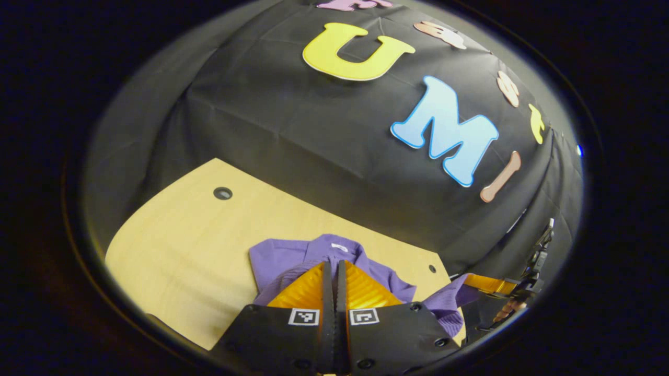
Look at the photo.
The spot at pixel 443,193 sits 0.570 meters from the camera.
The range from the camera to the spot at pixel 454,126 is 0.436 meters.
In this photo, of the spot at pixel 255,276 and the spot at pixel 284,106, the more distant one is the spot at pixel 284,106.
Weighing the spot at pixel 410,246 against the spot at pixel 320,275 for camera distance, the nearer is the spot at pixel 320,275.
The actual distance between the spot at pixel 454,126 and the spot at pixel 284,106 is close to 0.597 meters.
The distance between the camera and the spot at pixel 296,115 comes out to 0.486 meters.
